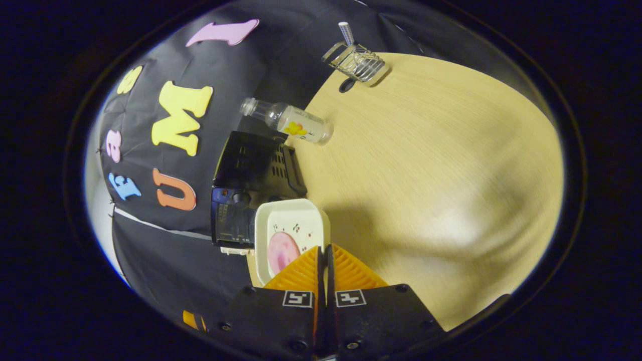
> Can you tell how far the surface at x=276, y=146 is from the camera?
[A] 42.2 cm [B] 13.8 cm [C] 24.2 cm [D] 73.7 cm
[A] 42.2 cm
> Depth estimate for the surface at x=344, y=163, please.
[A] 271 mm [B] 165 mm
[A] 271 mm
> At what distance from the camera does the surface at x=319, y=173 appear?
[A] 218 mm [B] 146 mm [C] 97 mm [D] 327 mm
[D] 327 mm
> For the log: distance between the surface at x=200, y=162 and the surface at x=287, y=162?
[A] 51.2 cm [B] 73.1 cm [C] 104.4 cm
[A] 51.2 cm
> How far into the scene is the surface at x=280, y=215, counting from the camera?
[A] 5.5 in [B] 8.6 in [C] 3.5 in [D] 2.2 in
[B] 8.6 in
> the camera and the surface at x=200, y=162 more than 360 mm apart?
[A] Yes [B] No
[A] Yes
